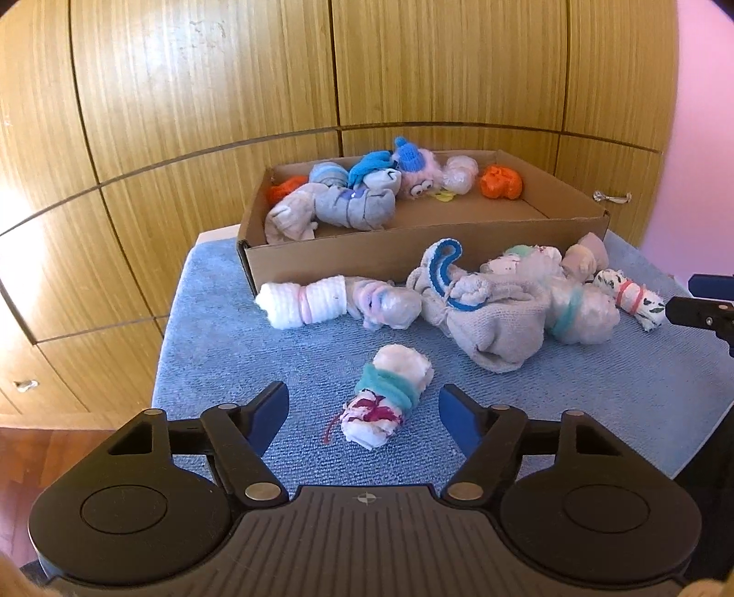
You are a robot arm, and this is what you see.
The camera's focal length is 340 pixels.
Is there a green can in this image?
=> Nope
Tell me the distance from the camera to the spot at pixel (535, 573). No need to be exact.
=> Roughly 4 centimeters
